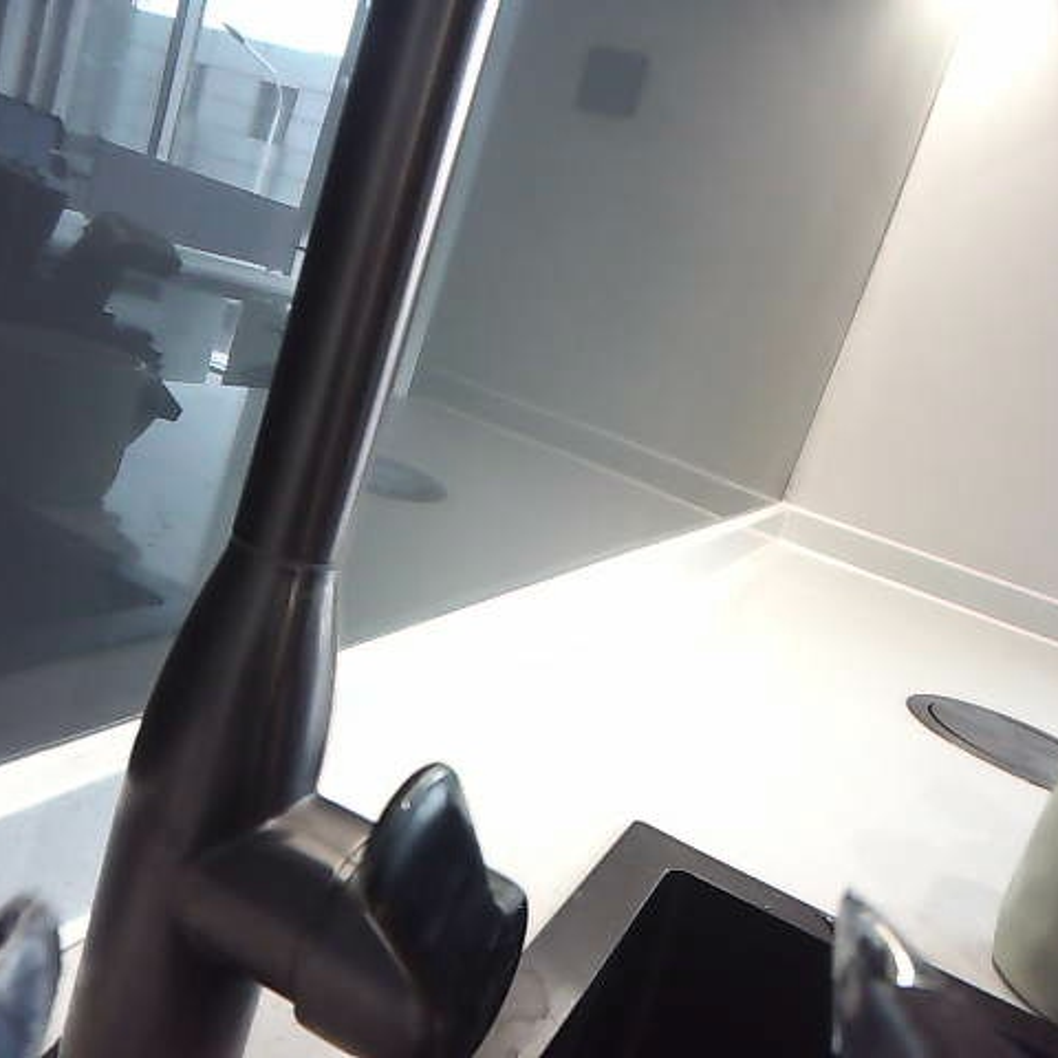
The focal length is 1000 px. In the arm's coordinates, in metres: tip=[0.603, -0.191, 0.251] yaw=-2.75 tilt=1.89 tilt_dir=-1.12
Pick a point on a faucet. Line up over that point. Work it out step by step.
Faucet: at (241, 882)
Going straight down, the gripper lands: below the picture
Error right in the picture: about -0.039 m
Error up in the picture: about 0.104 m
Picture right, in the arm's axes = (cos(yaw), sin(yaw)) = (cos(-2.75), sin(-2.75)) = (-0.924, -0.382)
Picture up, in the arm's axes = (-sin(yaw), cos(yaw)) = (0.382, -0.924)
Move = error right * picture right + error up * picture up = -0.039 * (-0.924, -0.382) + 0.104 * (0.382, -0.924) = (0.076, -0.081) m
New position = tip + move = (0.603, -0.191) + (0.076, -0.081) = (0.679, -0.272) m
Distance to move = sqrt(0.076^2 + (-0.081)^2) = 0.111 m
Lined up already (within 0.02 m)? 0.111 >= 0.02, so no
